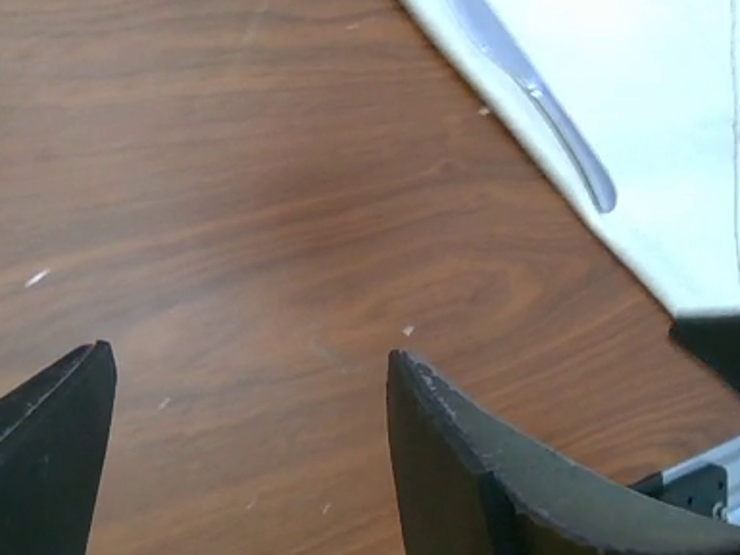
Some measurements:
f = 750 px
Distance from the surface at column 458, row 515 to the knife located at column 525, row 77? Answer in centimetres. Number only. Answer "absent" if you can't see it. 41.5
